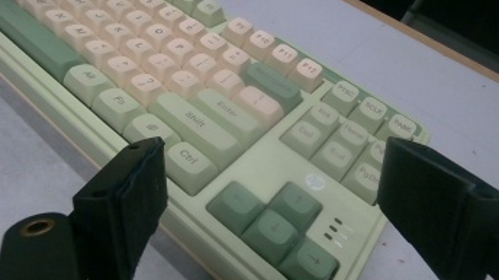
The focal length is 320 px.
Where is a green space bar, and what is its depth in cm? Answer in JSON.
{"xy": [45, 48], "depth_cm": 16.5}
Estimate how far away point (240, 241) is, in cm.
12.6
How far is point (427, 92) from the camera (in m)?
0.300
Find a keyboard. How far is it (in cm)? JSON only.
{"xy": [126, 57], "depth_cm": 18.2}
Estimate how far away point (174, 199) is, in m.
0.133
